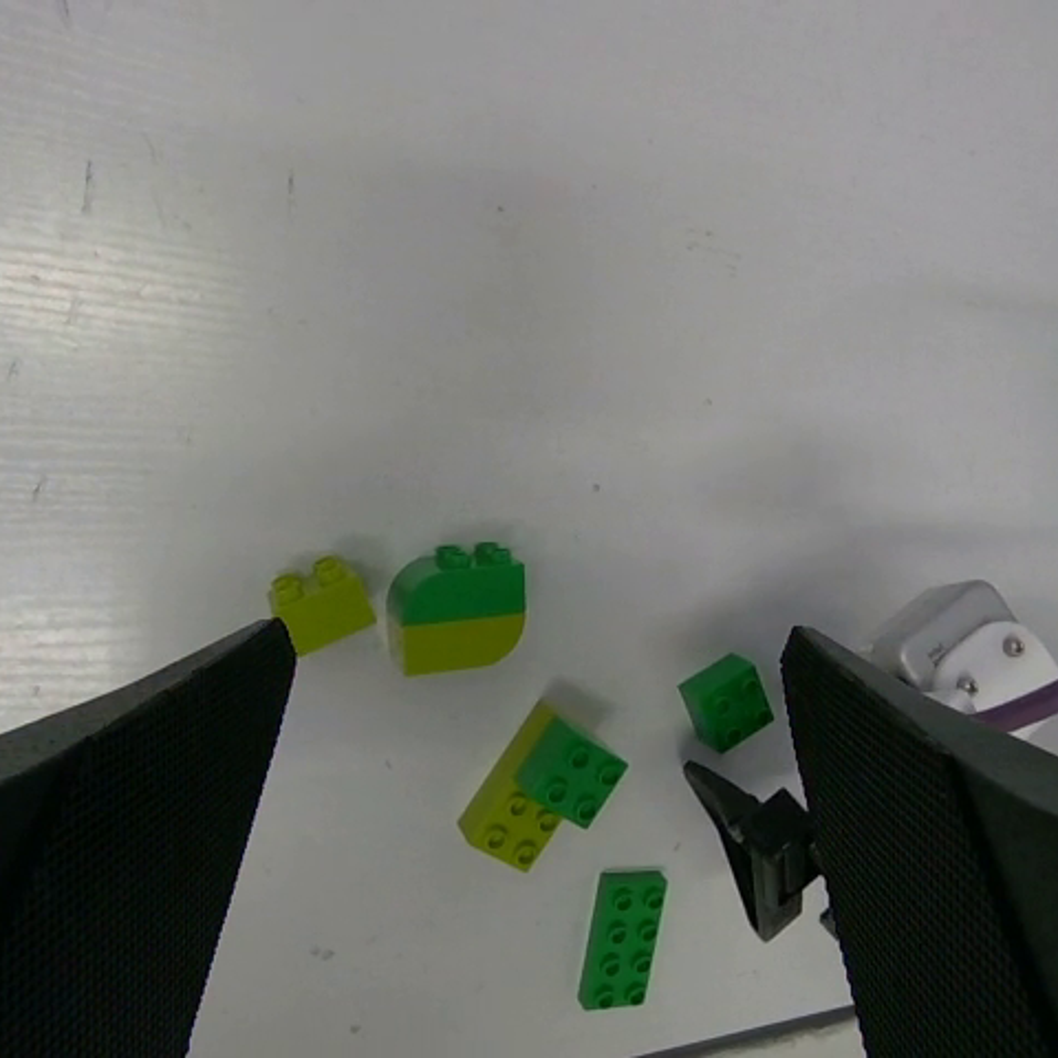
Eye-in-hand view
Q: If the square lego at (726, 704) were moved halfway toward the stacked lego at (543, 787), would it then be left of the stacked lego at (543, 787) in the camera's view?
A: no
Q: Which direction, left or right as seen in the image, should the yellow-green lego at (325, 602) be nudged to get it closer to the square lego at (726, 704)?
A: right
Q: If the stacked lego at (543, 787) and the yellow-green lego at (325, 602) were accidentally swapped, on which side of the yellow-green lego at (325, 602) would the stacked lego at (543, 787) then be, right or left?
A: left
